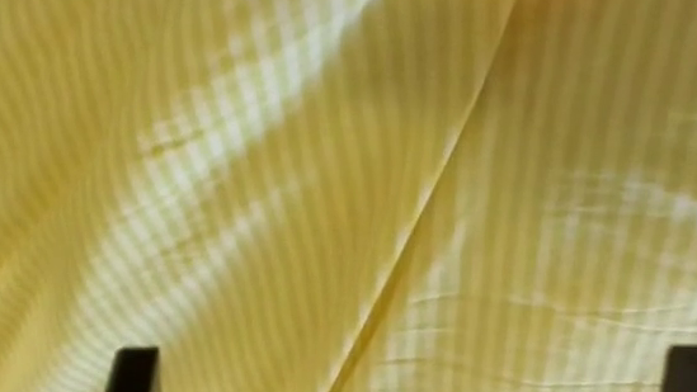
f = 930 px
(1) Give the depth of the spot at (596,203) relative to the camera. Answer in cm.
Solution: Roughly 32.0 centimetres from the viewpoint.
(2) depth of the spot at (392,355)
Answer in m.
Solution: Maybe 0.397 metres.
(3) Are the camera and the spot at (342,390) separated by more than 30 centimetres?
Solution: yes
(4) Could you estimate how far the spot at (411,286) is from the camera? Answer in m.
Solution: Its depth is about 0.366 metres.
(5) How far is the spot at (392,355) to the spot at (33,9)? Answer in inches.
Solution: Just about 7.9 inches.
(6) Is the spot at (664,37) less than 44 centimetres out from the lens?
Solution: yes
